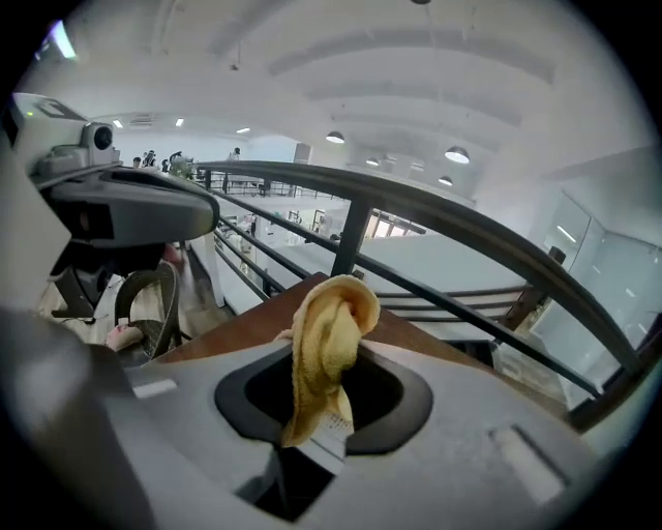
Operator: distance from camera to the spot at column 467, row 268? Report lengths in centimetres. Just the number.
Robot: 137.8
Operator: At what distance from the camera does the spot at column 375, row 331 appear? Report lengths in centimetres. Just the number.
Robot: 29.7
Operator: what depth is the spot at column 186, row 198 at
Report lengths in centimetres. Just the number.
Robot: 6.9
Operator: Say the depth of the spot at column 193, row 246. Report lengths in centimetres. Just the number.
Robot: 147.3
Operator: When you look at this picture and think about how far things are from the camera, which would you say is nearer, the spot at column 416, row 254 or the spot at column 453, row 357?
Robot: spot at column 453, row 357
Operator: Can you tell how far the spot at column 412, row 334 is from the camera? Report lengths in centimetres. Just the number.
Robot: 30.4
